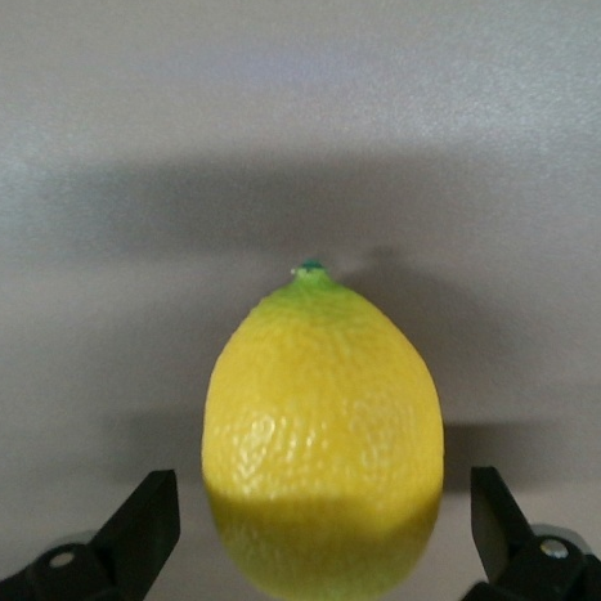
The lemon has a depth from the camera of 10.8 cm.
